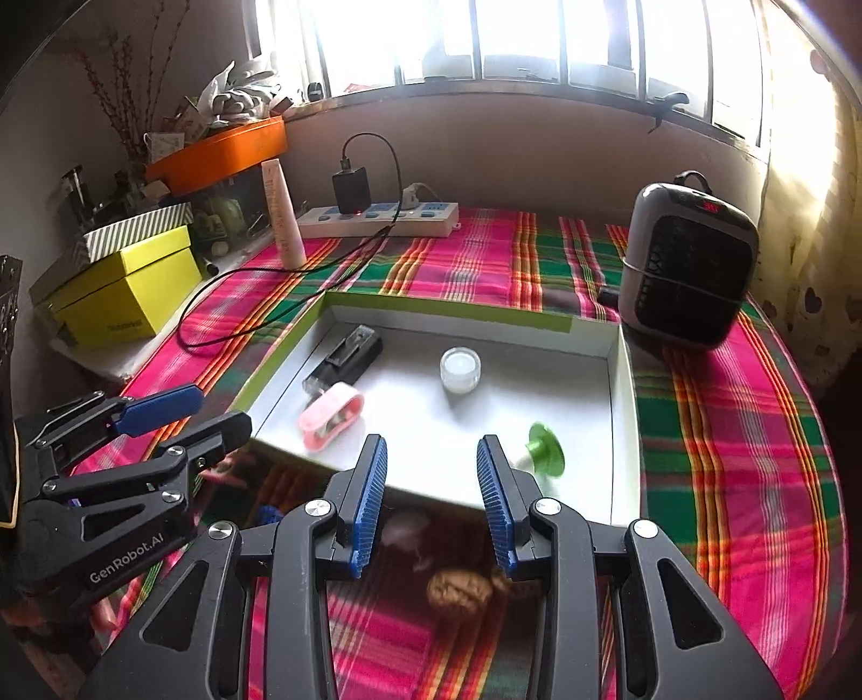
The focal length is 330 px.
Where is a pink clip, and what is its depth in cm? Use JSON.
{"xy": [336, 409], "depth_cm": 19.5}
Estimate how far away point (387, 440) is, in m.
0.20
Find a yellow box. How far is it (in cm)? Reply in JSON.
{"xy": [166, 268], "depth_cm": 34.5}
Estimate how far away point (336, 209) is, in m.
0.48
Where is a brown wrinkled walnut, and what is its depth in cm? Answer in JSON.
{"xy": [456, 592], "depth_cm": 11.9}
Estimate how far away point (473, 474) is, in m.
0.18
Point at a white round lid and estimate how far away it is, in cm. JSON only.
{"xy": [459, 363], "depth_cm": 22.1}
